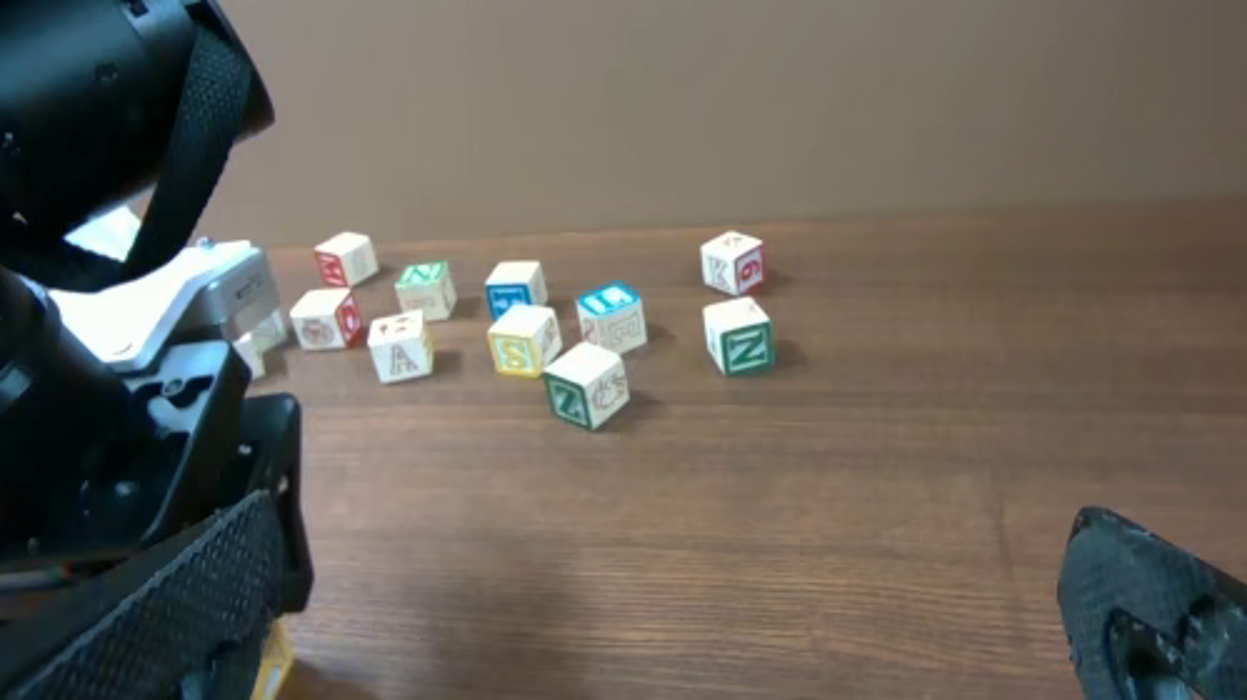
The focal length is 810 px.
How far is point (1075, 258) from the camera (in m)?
0.526
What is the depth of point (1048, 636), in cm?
28.3
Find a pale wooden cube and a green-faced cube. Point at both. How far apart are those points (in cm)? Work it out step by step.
Pale wooden cube: at (526, 341), depth ≈ 46.3 cm
Green-faced cube: at (611, 308), depth ≈ 47.4 cm
Difference across the image ≈ 5.1 cm
Depth difference = 47.4 - 46.3 = 1.1 cm
Distance = √(difference across the image² + depth difference²) = √(5.1² + 1.1²) = 5.2 cm
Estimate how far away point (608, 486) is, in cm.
37.9
